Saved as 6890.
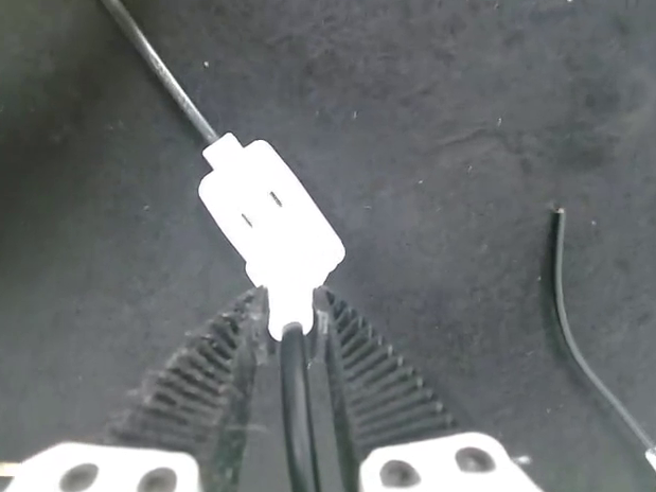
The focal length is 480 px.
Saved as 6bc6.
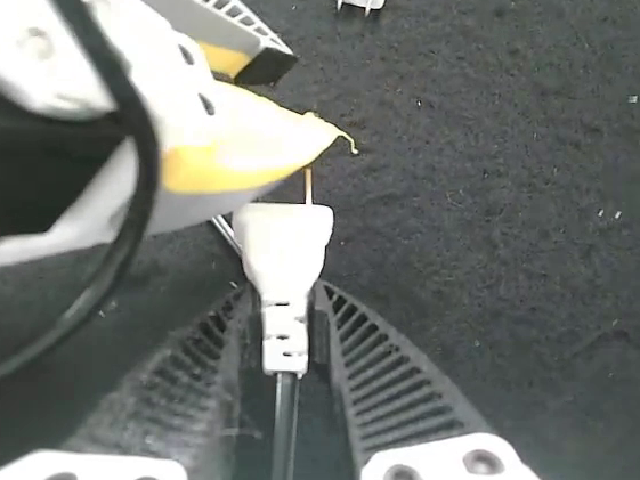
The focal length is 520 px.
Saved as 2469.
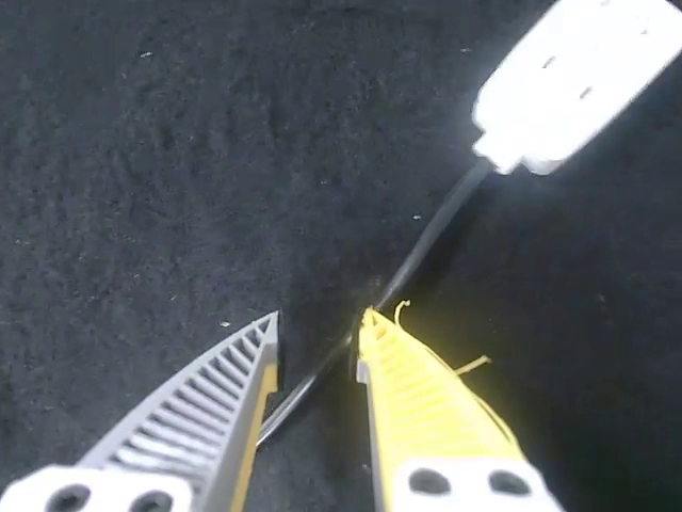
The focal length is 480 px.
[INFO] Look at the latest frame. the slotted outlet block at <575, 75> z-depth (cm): 12.9
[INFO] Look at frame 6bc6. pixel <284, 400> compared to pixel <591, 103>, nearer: pixel <284, 400>
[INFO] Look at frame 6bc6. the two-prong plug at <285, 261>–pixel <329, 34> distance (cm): 14.4
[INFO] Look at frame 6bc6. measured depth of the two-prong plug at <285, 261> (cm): 12.7
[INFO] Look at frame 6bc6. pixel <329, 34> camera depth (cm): 23.2
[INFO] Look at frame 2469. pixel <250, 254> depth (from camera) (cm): 14.7
